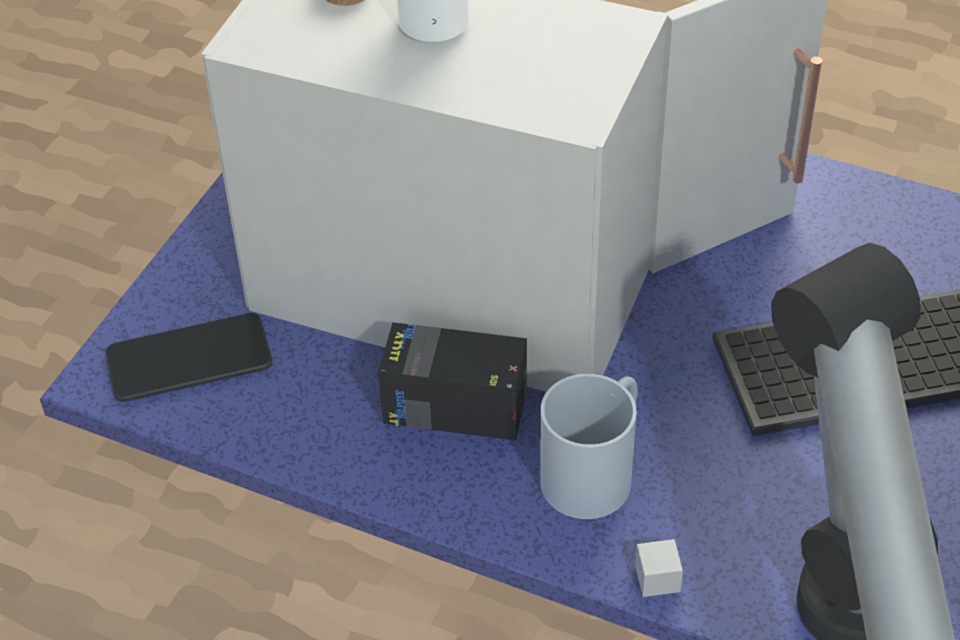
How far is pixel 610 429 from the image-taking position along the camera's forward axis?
160.8 cm

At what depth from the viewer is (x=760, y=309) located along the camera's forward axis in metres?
1.76

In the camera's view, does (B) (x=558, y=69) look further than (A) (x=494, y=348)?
No

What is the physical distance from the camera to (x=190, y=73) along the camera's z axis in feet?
10.97

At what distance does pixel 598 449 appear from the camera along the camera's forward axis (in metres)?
1.51

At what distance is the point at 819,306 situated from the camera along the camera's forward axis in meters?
1.27

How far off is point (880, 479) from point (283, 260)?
0.70 metres

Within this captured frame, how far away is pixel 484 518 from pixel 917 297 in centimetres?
48.2

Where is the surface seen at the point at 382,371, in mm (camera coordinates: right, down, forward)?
(-92, 49, 1611)

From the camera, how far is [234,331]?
68.70 inches

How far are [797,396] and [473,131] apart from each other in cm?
43.8

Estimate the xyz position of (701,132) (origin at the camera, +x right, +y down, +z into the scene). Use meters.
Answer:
(0.218, -0.185, 1.681)

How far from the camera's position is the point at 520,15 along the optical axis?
5.123 feet

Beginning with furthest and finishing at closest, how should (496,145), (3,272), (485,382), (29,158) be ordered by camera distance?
(29,158) > (3,272) > (485,382) > (496,145)

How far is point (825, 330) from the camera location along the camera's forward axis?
1.28 meters

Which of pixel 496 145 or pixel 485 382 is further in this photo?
pixel 485 382

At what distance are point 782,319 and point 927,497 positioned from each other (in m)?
0.37
